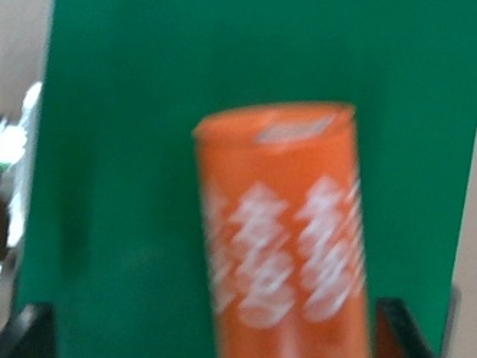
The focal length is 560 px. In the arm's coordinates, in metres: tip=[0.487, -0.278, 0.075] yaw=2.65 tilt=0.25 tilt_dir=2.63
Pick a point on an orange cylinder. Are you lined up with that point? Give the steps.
Orange cylinder: pixel (275, 163)
Spot straight below the gripper: (218, 314)
Offset right in the picture ≈ 0.012 m
Offset up in the picture ≈ 0.050 m
Picture right, in the arm's axes = (cos(yaw), sin(yaw)) = (cos(2.65), sin(2.65)) = (-0.882, 0.472)
Picture up, in the arm's axes = (-sin(yaw), cos(yaw)) = (-0.472, -0.882)
Move = offset right × picture right + offset up × picture up = 0.012 × (-0.882, 0.472) + 0.050 × (-0.472, -0.882) = (-0.034, -0.038) m
Target = tip + move = (0.487, -0.278) + (-0.034, -0.038) = (0.453, -0.316) m
Length of the move = √((-0.034)² + (-0.038)²) = 0.051 m
Lined up (within 0.02 m)? 0.051 ≥ 0.02, so no
